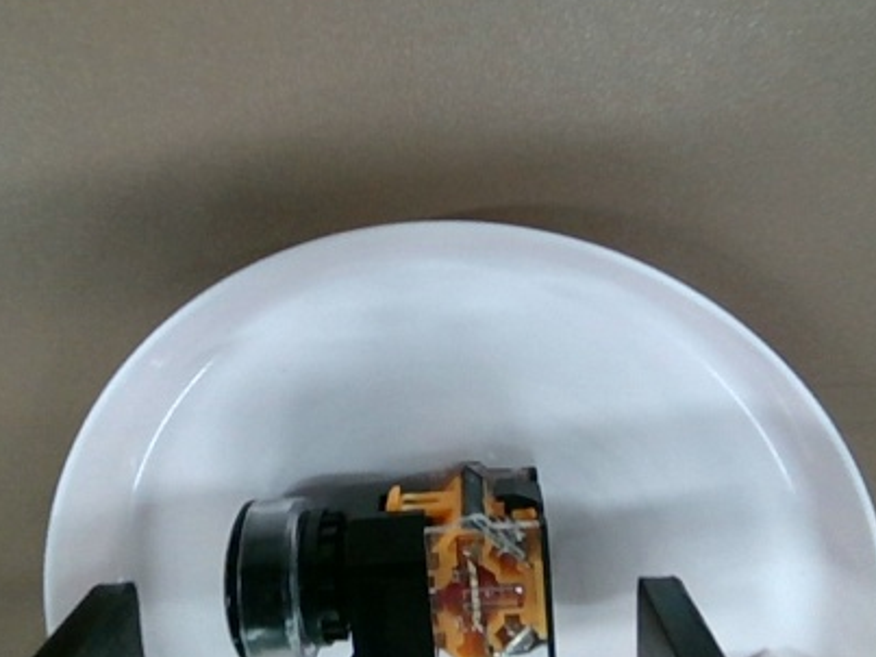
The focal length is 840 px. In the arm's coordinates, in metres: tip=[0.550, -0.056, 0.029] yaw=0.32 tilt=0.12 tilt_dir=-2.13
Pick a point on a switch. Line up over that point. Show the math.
Switch: pixel (396, 588)
Where the gripper would land: (393, 577)
Error right in the image ≈ 0.000 m
Error up in the image ≈ -0.002 m
Image right, in the arm's axes = (cos(yaw), sin(yaw)) = (cos(0.32), sin(0.32)) = (0.949, 0.315)
Image up, in the arm's axes = (-sin(yaw), cos(yaw)) = (-0.315, 0.949)
Move = error right × image right + error up × image up = 0.000 × (0.949, 0.315) + (-0.002) × (-0.315, 0.949) = (0.001, -0.002) m
New position = tip + move = (0.550, -0.056) + (0.001, -0.002) = (0.551, -0.058) m
Distance to move = √(0.001² + (-0.002)²) = 0.002 m
Already lined up (within 0.02 m)? 0.002 < 0.02, so yes
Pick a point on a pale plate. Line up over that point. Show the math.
Pale plate: pixel (461, 327)
Where the gripper would land: (393, 577)
Error right in the image ≈ 0.012 m
Error up in the image ≈ 0.047 m
Image right, in the arm's axes = (cos(yaw), sin(yaw)) = (cos(0.32), sin(0.32)) = (0.949, 0.315)
Image up, in the arm's axes = (-sin(yaw), cos(yaw)) = (-0.315, 0.949)
Move = error right × image right + error up × image up = 0.012 × (0.949, 0.315) + 0.047 × (-0.315, 0.949) = (-0.003, 0.048) m
New position = tip + move = (0.550, -0.056) + (-0.003, 0.048) = (0.547, -0.008) m
Distance to move = √((-0.003)² + 0.048²) = 0.048 m
Already lined up (within 0.02 m)? 0.048 ≥ 0.02, so no
